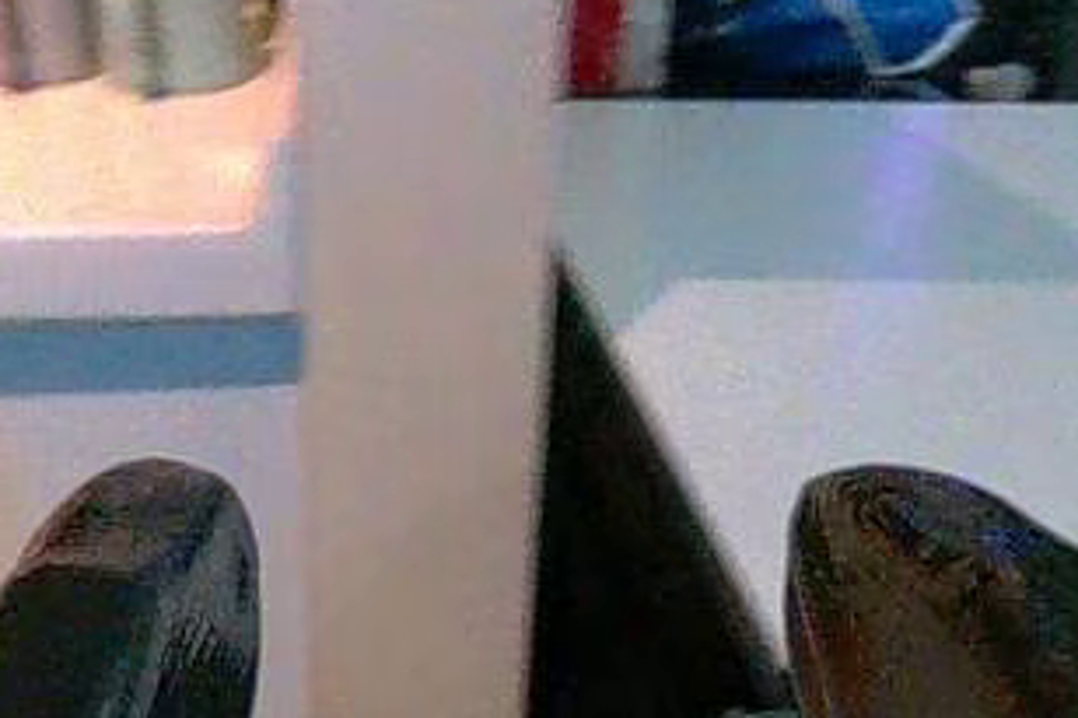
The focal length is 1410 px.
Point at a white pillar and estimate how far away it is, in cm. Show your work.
Pixel: (421, 281)
Edges: (299, 441), (537, 441)
Apparent span = 537 − 299 = 238 px
Real span ≈ 9.5 cm
Depth = focal length × real span / apparent span = 1410 × 9.5 / 238 = 56.3 cm
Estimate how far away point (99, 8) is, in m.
0.727
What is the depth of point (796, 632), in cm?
10.7
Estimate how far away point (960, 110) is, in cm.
101.6
